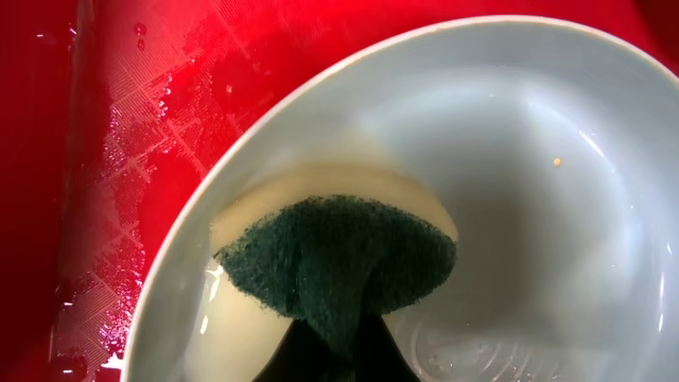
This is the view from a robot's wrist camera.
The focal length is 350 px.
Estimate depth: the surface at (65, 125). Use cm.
Close to 7.7 cm.
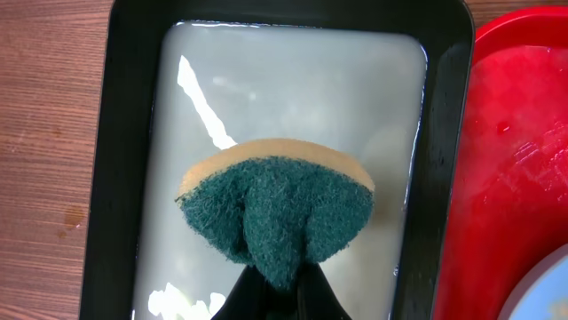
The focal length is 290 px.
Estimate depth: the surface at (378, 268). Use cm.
Close to 17.5 cm.
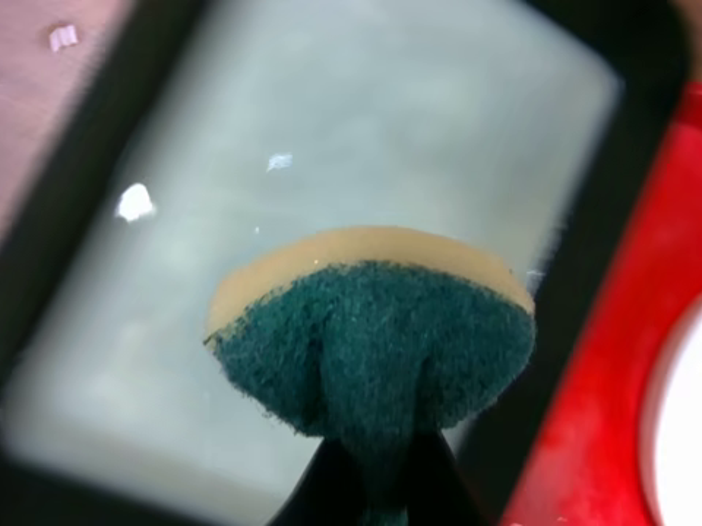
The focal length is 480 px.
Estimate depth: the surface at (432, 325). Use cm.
Close to 8.1 cm.
